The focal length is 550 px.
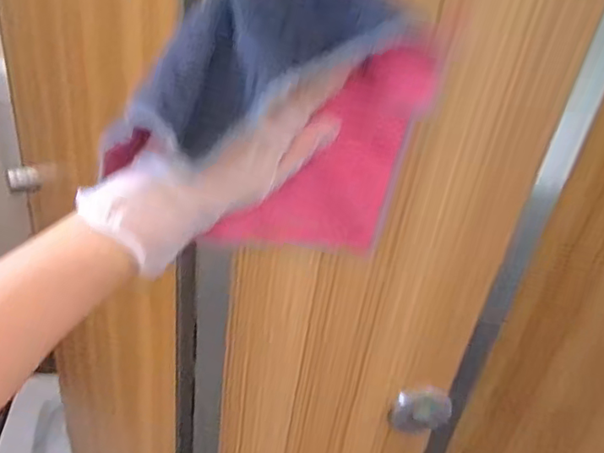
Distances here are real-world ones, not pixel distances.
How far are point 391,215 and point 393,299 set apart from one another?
0.267ft

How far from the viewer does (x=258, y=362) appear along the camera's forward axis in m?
0.46

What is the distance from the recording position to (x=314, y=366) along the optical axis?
0.48 meters

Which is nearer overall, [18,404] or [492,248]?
[492,248]

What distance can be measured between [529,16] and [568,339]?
73.0cm

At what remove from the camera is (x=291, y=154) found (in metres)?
0.34

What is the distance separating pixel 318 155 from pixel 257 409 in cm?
25.3

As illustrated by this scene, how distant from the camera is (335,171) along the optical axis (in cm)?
37.4

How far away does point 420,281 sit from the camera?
1.467ft

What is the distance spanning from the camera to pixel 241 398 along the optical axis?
480 mm

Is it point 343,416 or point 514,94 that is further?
point 343,416

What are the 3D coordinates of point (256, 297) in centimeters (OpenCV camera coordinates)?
(-3.6, 5.5, 42.4)

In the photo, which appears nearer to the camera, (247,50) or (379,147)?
(247,50)

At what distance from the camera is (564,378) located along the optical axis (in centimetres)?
96.1

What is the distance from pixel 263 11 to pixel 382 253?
0.677ft

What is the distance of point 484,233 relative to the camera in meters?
0.43

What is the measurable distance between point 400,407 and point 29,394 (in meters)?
1.27

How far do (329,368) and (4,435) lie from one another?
1.26m

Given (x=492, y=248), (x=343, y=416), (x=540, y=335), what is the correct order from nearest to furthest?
(x=492, y=248), (x=343, y=416), (x=540, y=335)

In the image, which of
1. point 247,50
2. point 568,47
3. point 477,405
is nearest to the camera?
point 247,50

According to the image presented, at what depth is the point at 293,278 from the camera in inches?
16.55

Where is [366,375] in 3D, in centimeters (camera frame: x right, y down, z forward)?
(5.7, 13.4, 49.6)

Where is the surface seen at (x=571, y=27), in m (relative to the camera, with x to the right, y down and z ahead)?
(0.164, -0.121, 0.354)
